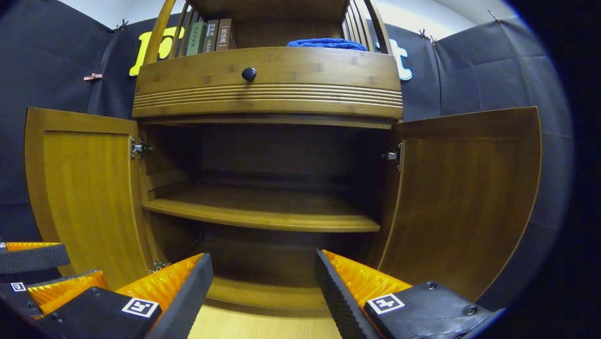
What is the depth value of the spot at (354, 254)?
approx. 54.6 cm
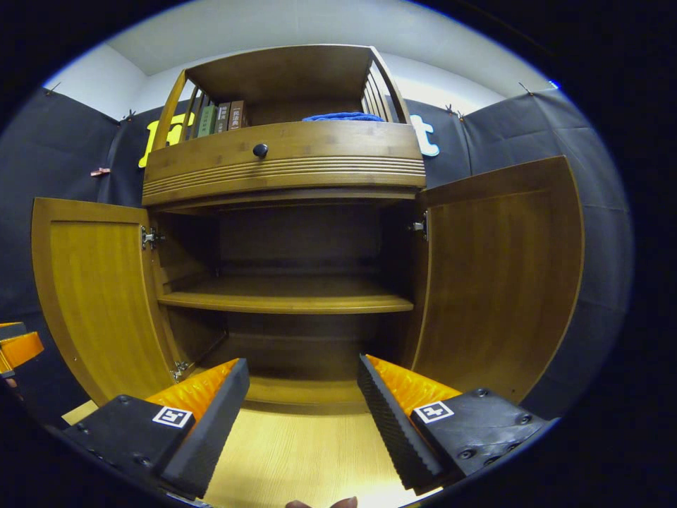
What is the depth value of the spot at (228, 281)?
approx. 56.9 cm
